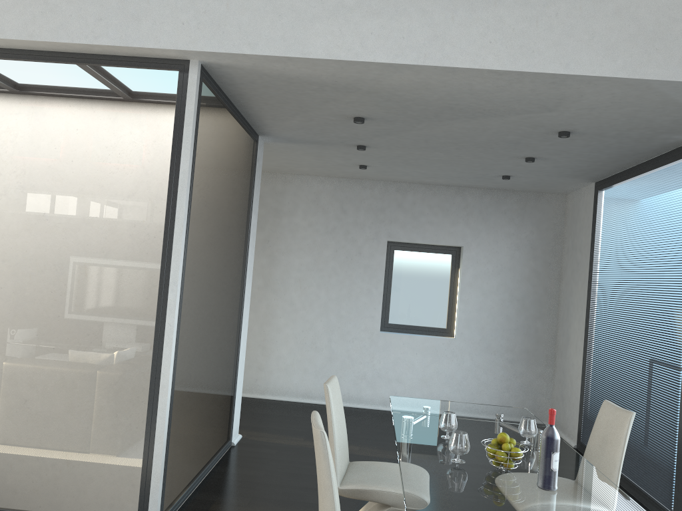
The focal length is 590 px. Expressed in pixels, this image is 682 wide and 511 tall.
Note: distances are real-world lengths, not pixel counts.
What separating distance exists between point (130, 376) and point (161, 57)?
1.83m

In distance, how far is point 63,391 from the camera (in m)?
3.35

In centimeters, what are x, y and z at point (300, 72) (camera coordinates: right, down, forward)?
(-23, -107, 344)

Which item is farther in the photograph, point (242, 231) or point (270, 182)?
point (270, 182)

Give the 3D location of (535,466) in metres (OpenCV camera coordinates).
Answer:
(0.90, 0.98, 2.74)

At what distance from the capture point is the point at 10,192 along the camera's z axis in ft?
11.2

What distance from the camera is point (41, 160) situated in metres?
3.41

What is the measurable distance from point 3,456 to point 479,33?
3.54 m

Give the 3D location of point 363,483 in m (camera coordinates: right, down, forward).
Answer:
(0.12, 1.18, 3.05)

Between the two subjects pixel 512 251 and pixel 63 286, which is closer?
pixel 63 286

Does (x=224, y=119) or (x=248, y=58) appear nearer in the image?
(x=248, y=58)

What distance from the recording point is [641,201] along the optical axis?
196 inches

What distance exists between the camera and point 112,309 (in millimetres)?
3355

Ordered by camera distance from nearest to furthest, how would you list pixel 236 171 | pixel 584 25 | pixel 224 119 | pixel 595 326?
pixel 584 25 < pixel 224 119 < pixel 236 171 < pixel 595 326

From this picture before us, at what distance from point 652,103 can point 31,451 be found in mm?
4108

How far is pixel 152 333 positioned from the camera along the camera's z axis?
3.34 meters

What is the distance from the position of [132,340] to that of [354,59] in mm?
1993

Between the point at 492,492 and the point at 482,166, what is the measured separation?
3870mm

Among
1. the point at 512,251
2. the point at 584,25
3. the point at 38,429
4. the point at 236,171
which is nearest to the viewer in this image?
the point at 584,25

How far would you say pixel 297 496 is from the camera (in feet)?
13.3

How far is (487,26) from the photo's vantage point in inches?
124

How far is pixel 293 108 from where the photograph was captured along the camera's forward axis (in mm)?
4206

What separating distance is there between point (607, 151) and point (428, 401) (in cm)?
247
